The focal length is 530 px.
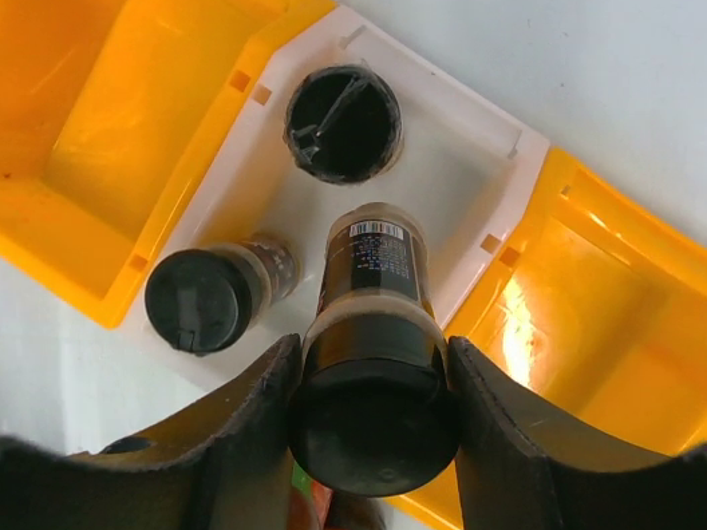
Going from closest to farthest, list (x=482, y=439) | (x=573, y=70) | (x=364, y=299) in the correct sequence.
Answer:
(x=482, y=439)
(x=364, y=299)
(x=573, y=70)

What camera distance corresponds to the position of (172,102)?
0.298 metres

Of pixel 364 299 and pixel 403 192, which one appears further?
pixel 403 192

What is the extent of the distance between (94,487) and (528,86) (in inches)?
11.00

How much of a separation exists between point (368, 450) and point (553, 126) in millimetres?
223

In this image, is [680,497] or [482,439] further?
[482,439]

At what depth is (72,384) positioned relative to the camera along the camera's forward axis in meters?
0.329

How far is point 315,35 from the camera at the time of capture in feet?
0.755

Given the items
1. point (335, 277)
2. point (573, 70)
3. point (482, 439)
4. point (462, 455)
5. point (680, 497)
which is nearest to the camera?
point (680, 497)

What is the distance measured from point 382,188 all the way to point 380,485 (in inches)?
7.69

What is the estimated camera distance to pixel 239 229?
0.884 ft

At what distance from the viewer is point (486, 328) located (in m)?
0.292

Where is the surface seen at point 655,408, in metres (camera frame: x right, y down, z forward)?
(0.147, 0.070, 0.244)

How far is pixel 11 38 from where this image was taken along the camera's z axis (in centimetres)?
24.2

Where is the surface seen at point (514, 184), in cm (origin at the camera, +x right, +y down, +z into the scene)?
(6.9, -3.4, 22.1)

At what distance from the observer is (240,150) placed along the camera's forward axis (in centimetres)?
22.0

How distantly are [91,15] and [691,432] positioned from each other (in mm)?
349

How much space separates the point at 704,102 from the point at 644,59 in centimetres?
3.9

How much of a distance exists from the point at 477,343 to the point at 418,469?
0.615 ft

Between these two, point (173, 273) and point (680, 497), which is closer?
point (680, 497)

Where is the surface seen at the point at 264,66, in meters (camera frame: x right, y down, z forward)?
(-0.035, -0.079, 0.213)

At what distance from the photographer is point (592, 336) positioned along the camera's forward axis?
0.944 ft

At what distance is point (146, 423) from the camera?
32.7 centimetres
